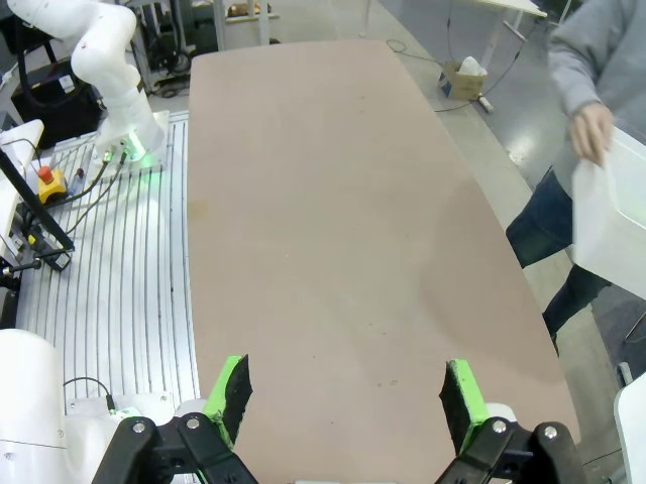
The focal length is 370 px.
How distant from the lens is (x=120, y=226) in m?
0.799

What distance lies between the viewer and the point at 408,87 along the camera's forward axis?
0.892 metres

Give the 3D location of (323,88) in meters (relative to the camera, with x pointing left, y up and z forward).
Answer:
(-0.001, 0.426, 0.864)

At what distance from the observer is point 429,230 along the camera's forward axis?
0.662m

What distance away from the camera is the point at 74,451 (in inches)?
11.71

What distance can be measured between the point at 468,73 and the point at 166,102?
2.096m

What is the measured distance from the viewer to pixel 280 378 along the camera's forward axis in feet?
1.695

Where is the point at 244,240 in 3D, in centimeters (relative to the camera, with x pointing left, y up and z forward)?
(13.9, 2.4, 63.0)

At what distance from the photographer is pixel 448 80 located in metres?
2.279

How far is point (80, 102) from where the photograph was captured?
6.009ft

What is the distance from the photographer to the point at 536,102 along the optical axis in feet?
8.312

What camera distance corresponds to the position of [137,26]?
184.7 cm

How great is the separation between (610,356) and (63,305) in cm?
234.1

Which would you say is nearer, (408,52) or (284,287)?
(284,287)

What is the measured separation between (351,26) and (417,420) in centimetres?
332.0

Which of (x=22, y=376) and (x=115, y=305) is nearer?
(x=22, y=376)

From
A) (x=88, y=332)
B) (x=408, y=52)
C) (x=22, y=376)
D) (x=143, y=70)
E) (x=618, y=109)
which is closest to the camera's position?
(x=22, y=376)

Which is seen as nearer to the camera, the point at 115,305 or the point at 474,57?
the point at 115,305

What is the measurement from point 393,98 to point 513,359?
678 millimetres

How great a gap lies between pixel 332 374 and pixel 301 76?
2.483ft

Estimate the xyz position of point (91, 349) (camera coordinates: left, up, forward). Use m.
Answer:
(0.500, -0.206, 0.650)

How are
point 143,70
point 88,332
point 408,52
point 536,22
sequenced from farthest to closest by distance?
point 536,22, point 408,52, point 143,70, point 88,332

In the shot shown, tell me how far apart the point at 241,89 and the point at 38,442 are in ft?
2.860
